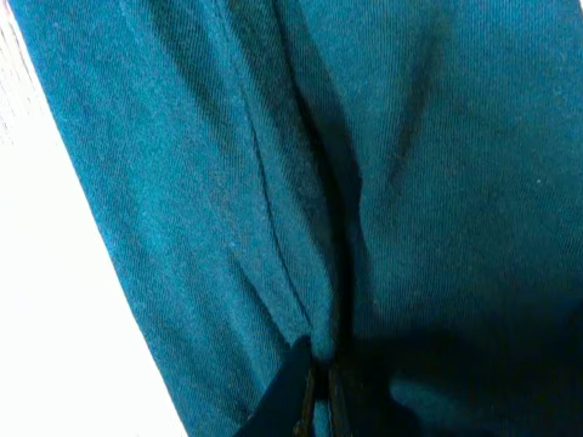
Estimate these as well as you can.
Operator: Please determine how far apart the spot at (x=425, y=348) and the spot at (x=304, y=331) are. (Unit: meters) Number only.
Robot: 0.031
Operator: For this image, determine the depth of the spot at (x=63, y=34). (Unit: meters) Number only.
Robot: 0.117
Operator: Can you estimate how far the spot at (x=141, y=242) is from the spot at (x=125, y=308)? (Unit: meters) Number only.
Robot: 0.022
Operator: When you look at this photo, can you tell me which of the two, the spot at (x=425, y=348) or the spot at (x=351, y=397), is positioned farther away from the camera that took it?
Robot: spot at (x=425, y=348)
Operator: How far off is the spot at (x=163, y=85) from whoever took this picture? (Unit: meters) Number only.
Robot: 0.109
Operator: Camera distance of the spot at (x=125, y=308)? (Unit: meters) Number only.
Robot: 0.124
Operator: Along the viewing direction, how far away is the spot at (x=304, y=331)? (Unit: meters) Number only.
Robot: 0.104
